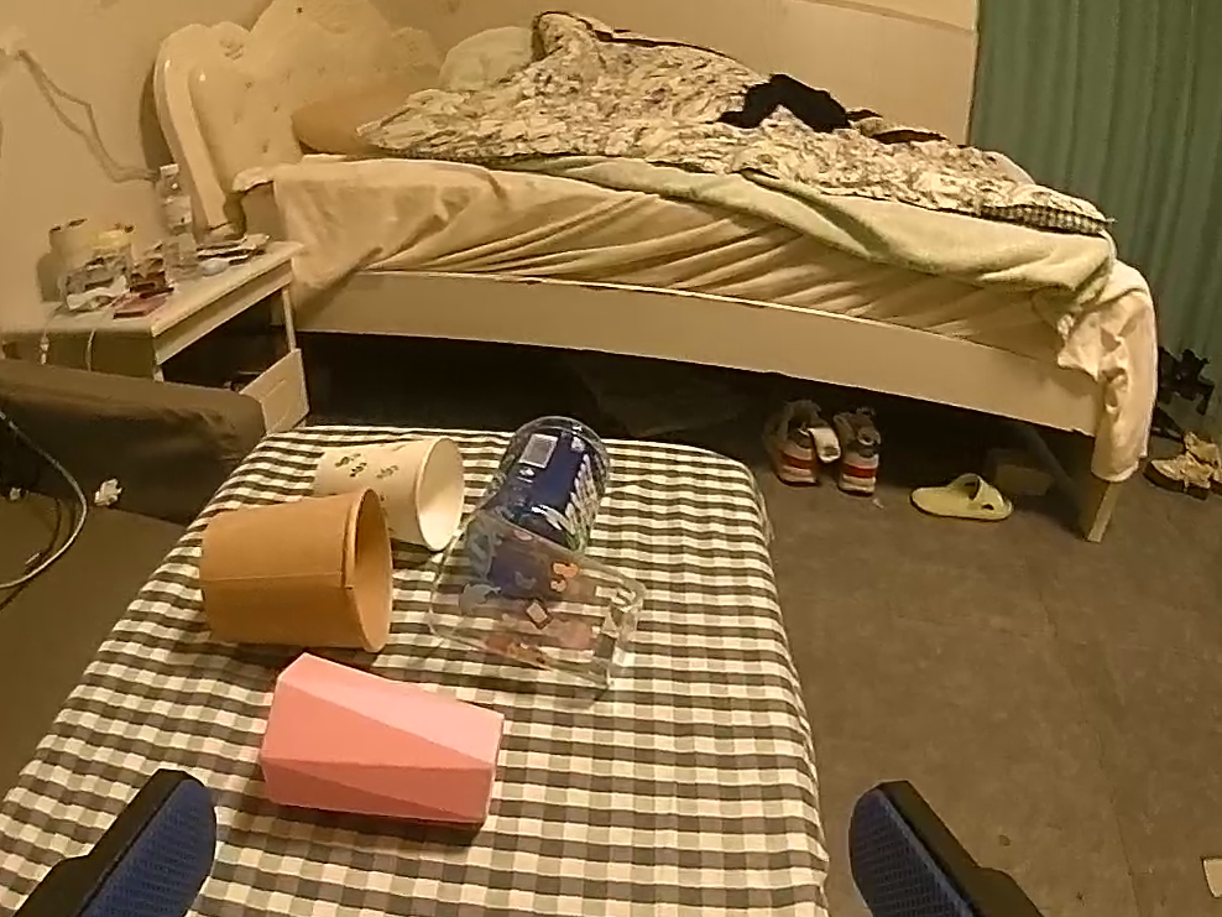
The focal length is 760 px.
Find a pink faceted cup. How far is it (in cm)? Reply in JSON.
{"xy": [384, 745], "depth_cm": 29.7}
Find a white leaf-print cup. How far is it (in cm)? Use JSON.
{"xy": [396, 479], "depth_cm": 44.9}
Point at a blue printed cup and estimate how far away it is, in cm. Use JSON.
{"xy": [544, 479], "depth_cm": 43.6}
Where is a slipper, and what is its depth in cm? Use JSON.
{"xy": [965, 498], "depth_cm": 145.4}
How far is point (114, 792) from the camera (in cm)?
32.3
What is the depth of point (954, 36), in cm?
195.5
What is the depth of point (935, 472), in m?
1.55
